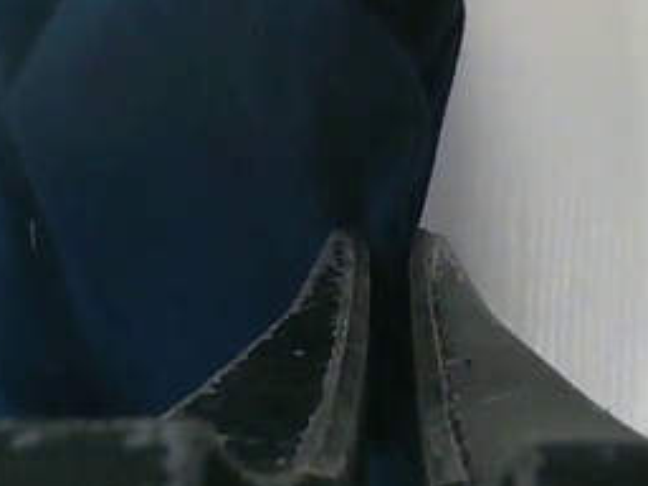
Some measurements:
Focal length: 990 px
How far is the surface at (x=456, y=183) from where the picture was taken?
11.2 in
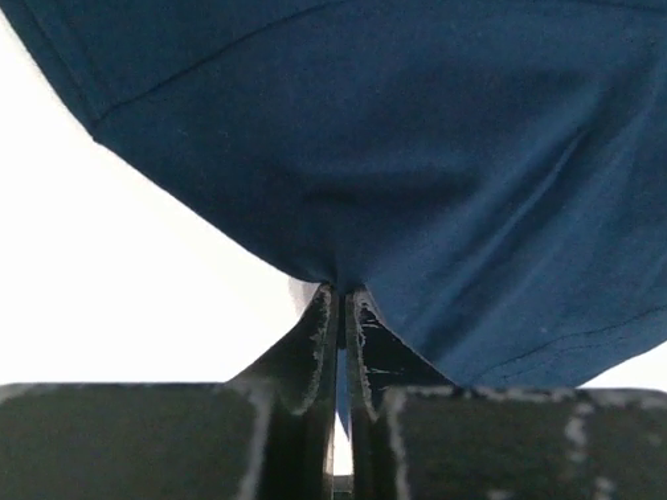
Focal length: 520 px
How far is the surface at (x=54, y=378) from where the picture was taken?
6.7 in
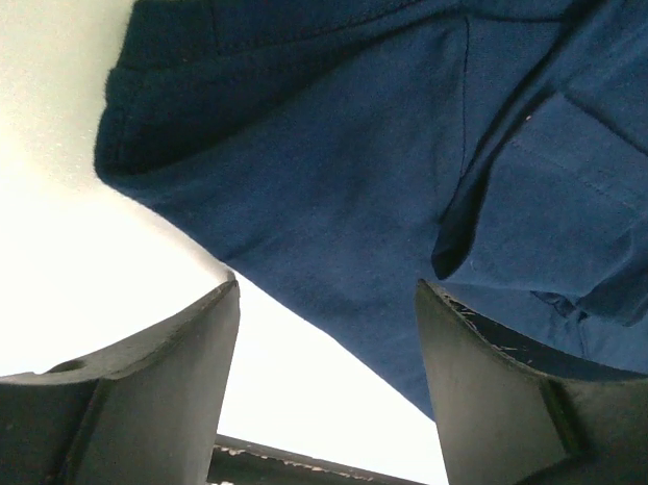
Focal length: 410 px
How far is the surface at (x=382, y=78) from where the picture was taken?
4.6 in
